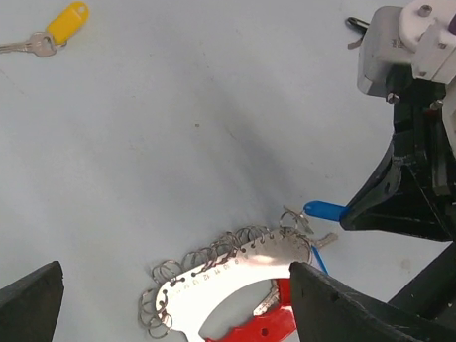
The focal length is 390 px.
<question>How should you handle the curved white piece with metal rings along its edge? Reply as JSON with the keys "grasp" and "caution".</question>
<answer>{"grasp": "grip the flat white body, away from the rings", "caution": "move slowly so the loose rings don't snag or tangle"}</answer>
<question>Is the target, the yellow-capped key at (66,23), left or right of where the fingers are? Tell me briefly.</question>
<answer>Left, as far as I can tell.</answer>
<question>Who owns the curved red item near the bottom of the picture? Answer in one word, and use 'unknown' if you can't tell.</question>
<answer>Unknown</answer>
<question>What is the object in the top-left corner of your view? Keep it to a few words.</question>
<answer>A key with a yellow cover</answer>
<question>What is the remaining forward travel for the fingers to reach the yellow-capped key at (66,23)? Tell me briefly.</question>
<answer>Roughly 0.295m.</answer>
